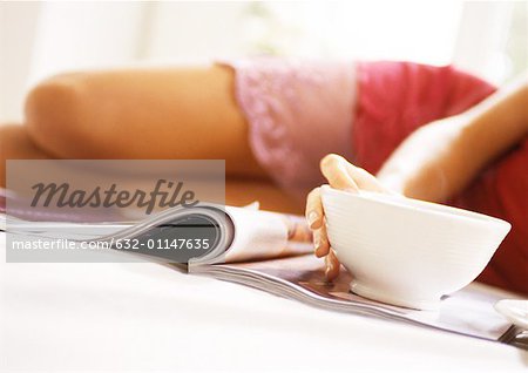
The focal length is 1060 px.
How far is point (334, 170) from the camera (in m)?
0.849
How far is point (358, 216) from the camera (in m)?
0.789
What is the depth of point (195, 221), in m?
0.808
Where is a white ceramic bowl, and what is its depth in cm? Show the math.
Position in the image: (408, 246)
Opposite edges: (329, 232), (488, 258)
Size in the image = sqrt((488 - 329)**2 + (258 - 232)**2) = 161 px
True size ~ 12.0 cm
Depth = focal length * true size / size in the image = 1060 * 12.0 / 161 = 79.0 cm
